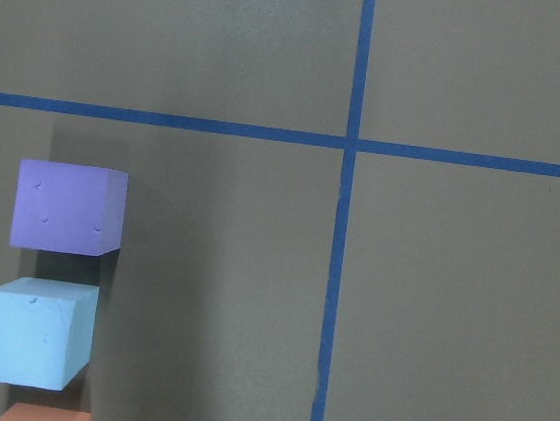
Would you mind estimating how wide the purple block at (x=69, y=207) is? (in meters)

0.079m

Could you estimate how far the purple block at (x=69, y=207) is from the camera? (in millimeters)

317mm

